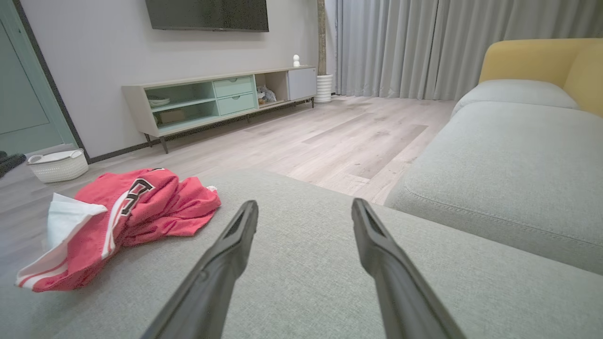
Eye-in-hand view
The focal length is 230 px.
Depth comparison between point (131, 91) and point (99, 324): which is farther?
Answer:
point (131, 91)
Depth comparison between point (533, 243) and point (536, 68): which is farther?
Answer:
point (536, 68)
Depth comparison between point (314, 182) and point (130, 218): which is farther?
Answer:
point (314, 182)
depth of point (390, 272)
Use centimetres. Just the number.
Answer:
7.2
In three-dimensional space, how far apart are point (314, 182) and point (536, 68)? Use centimetres. Just the number.
Answer:
223.8
